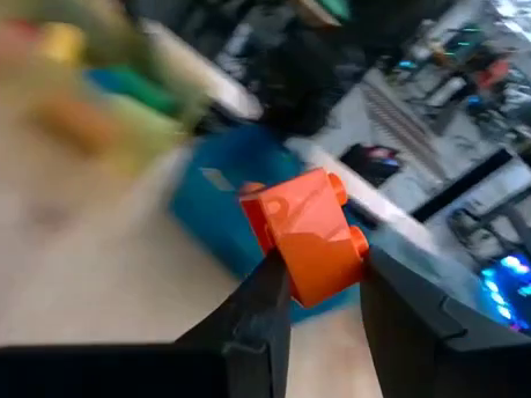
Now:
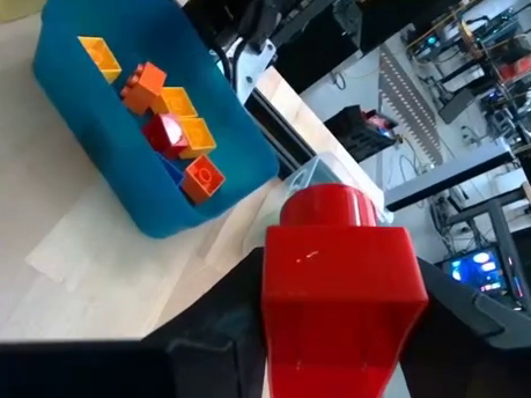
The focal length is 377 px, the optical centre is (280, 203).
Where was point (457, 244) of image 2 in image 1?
[482, 252]
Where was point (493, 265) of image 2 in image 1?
[526, 267]
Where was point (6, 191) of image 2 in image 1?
[188, 320]
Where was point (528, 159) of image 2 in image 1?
[529, 156]
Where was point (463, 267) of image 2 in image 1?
[497, 275]
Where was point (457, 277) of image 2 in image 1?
[491, 285]
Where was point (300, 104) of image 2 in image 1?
[342, 170]
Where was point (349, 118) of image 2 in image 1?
[354, 155]
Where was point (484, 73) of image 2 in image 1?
[463, 83]
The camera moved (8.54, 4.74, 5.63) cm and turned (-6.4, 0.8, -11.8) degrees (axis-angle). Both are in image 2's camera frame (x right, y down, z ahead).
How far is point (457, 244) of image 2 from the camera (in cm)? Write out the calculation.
Match in image 1: (482, 252)
Lens distortion: small
Corrected for the turn = (482, 252) rotated by (6.4, -0.8, 11.8) degrees = (463, 248)
Parallax in x = 463 - 457 = 6 px, too small to triangulate
Estimated depth ≈ 364.7 cm
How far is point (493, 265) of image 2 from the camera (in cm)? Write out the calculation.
Match in image 1: (526, 267)
Lens distortion: small
Corrected for the turn = (526, 267) rotated by (6.4, -0.8, 11.8) degrees = (500, 271)
Parallax in x = 500 - 493 = 7 px, too small to triangulate
Estimated depth ≈ 286.4 cm
